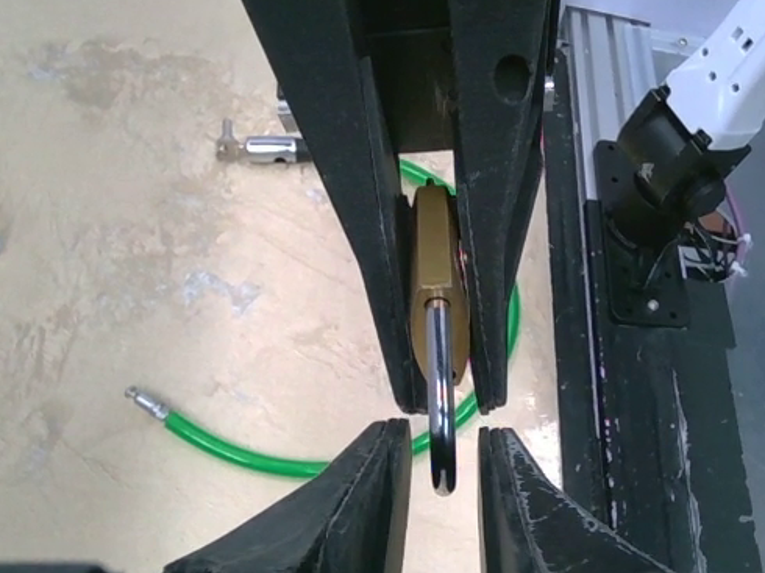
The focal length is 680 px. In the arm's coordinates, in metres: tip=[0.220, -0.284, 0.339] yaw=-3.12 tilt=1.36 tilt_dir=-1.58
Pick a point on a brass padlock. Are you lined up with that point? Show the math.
Brass padlock: at (434, 283)
Spot straight below the gripper: (444, 437)
Offset right in the image: about -0.005 m
Offset up in the image: about 0.024 m
Image right, in the arm's axes = (cos(yaw), sin(yaw)) = (cos(-3.12), sin(-3.12)) = (-1.000, -0.022)
Image up, in the arm's axes = (-sin(yaw), cos(yaw)) = (0.022, -1.000)
Move = offset right * image right + offset up * image up = -0.005 * (-1.000, -0.022) + 0.024 * (0.022, -1.000) = (0.006, -0.024) m
New position = tip + move = (0.220, -0.284) + (0.006, -0.024) = (0.226, -0.308) m
Length of the move = sqrt(0.006^2 + (-0.024)^2) = 0.025 m
Lined up (within 0.02 m)? 0.025 >= 0.02, so no
